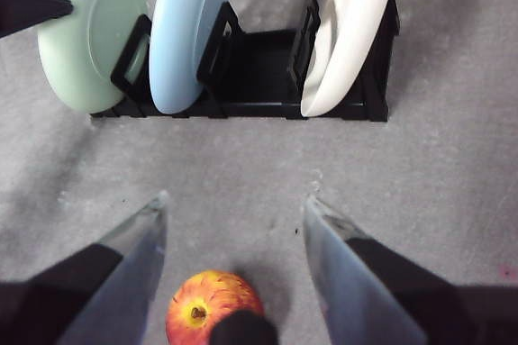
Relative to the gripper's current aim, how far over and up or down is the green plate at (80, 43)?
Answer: Left 162 mm; up 0 mm.
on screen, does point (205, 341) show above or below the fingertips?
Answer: Below.
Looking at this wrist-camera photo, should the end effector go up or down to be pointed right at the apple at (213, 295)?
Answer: Down.
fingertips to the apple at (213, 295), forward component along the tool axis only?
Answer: 123 mm.
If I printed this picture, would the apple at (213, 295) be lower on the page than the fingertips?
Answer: Yes.
